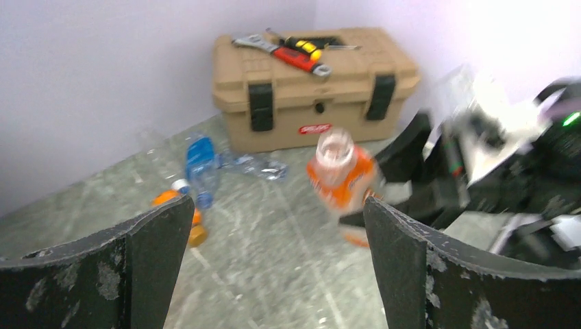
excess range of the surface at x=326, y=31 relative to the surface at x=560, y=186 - 47.9 cm.
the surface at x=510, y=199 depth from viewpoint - 24.8 cm.
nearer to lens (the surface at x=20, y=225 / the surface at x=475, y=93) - The surface at x=475, y=93.
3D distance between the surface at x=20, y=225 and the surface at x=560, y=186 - 83.1 cm.
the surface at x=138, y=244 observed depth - 9.7 cm.
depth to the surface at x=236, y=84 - 57.0 cm.
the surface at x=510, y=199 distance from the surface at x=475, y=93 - 11.4 cm.
